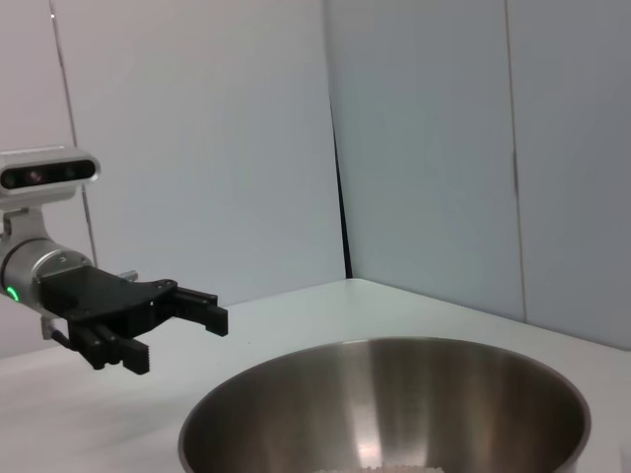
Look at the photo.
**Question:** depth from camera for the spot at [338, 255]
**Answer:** It's roughly 41.4 inches from the lens.

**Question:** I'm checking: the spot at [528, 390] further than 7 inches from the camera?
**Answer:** yes

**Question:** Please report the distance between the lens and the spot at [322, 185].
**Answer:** Roughly 40.2 inches.

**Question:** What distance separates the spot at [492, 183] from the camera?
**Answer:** Approximately 28.5 inches.

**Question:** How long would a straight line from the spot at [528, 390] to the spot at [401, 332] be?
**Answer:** Looks like 14.7 inches.

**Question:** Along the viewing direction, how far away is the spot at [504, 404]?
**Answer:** Close to 15.1 inches.

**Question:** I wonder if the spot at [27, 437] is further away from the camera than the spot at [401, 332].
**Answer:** no

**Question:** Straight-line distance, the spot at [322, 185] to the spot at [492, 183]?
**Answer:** It's about 14.2 inches.

